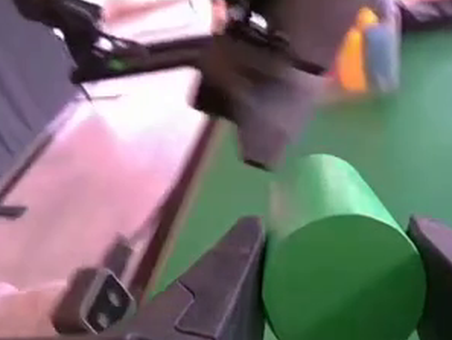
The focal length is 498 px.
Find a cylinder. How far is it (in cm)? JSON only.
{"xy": [341, 276], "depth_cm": 9.0}
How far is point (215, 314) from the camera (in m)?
0.065
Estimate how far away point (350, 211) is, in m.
0.090
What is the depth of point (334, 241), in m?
0.089
